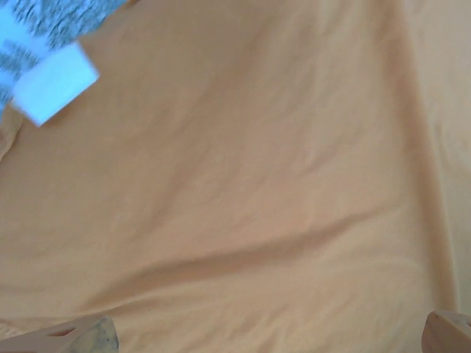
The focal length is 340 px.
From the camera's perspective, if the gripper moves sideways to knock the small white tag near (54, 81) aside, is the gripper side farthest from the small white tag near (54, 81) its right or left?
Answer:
right
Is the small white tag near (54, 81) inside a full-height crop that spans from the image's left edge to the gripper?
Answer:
yes
